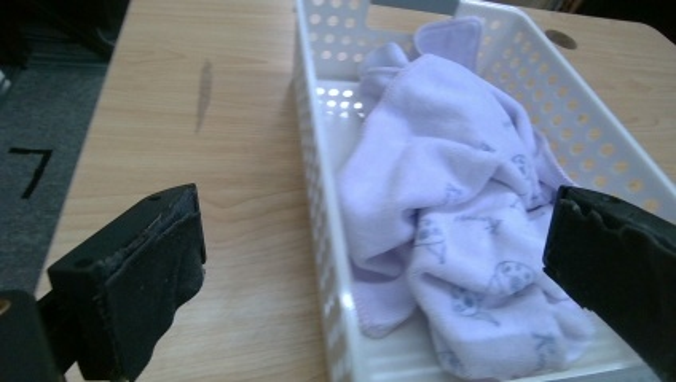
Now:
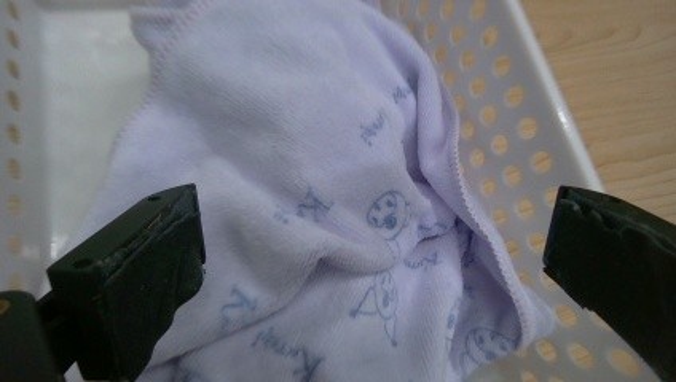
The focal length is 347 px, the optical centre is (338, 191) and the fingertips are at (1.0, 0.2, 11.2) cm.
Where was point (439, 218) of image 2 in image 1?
[542, 191]
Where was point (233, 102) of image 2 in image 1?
[434, 106]
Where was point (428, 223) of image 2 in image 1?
[536, 192]
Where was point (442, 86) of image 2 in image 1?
[531, 122]
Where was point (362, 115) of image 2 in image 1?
[502, 116]
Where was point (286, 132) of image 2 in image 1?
[466, 117]
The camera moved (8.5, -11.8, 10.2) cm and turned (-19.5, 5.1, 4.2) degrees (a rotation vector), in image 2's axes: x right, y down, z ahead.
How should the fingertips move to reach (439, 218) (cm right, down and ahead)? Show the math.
In image 1: (542, 191)
Lens distortion: small
Corrected for the turn = (542, 191) rotated by (19.5, -5.1, -4.2) degrees = (509, 57)
Shift in y = 57 - 218 = -161 px
Pixels from centre = 57 - 191 = -134 px
Depth = (focal length · move down - pixels from centre · move ahead) / shift = (347 · (-11.8) - (-134) · 10.2) / (-161) = (-4094.6 - (-1366.8)) / (-161) = -2727.8 / (-161) = 16.9 cm
Right of the camera = (x - centre x) · depth / focal length = (439 - 338) · 16.9 / 347 = 4.9 cm
Down from the camera = (y - centre y) · depth / focal length = (218 - 191) · 16.9 / 347 = 1.3 cm
Offset = (right, down, depth) - fingertips = (4.9, 1.3, 16.9) - (1.0, 0.2, 11.2) = (3.9, 1.1, 5.7) cm
Would closing now pinch that exact spot? no
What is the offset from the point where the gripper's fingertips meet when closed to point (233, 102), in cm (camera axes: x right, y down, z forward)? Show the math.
In image 1: (434, 106)
Lens distortion: small
Corrected for the turn = (434, 106) rotated by (19.5, -5.1, -4.2) degrees = (402, -40)
Shift in x = 402 - 233 = 169 px
Pixels from centre = 402 - 338 = 64 px
Depth = (focal length · move right - pixels from centre · move ahead) / shift = (347 · 8.5 - 64 · 10.2) / 169 = (2949.5 - 652.8) / 169 = 2296.7 / 169 = 13.6 cm
Right of the camera = (x - centre x) · depth / focal length = (233 - 338) · 13.6 / 347 = -4.1 cm
Down from the camera = (y - centre y) · depth / focal length = (102 - 191) · 13.6 / 347 = -3.5 cm
Offset = (right, down, depth) - fingertips = (-4.1, -3.5, 13.6) - (1.0, 0.2, 11.2) = (-5.1, -3.7, 2.4) cm
Would closing now pinch that exact spot? no
